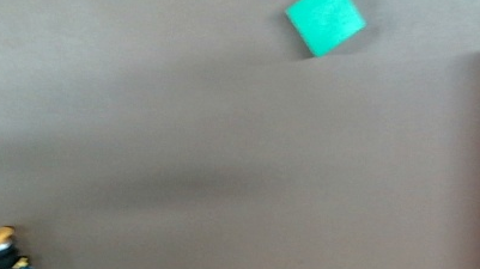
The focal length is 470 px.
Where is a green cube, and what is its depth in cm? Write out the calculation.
Pixel: (326, 17)
Edge pixels: (299, 34), (351, 0)
Size in the image = √((351 − 299)² + (34 − 0)²) = 62 px
Actual size ≈ 5.0 cm
Depth = focal length × actual size ÷ size in the image = 470 × 5.0 ÷ 62 = 37.9 cm
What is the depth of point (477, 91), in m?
0.438
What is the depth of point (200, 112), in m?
0.476
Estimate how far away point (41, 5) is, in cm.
45.8
